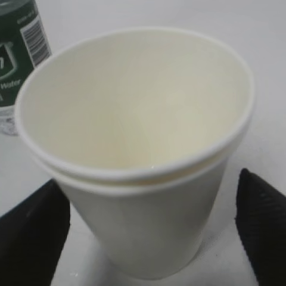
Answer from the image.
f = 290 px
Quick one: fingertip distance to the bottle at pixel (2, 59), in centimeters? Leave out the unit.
11.6
